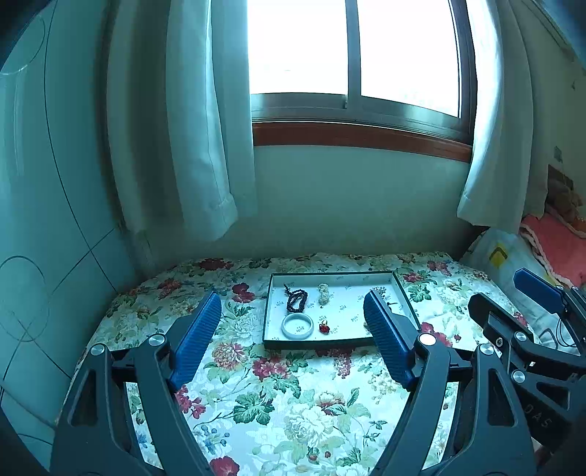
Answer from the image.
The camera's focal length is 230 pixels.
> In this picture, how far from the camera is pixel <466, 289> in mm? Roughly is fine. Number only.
519
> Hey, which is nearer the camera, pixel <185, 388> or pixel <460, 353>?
pixel <460, 353>
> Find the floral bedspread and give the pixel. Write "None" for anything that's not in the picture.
<278, 399>
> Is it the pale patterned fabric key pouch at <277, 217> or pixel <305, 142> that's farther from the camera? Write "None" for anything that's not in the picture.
None
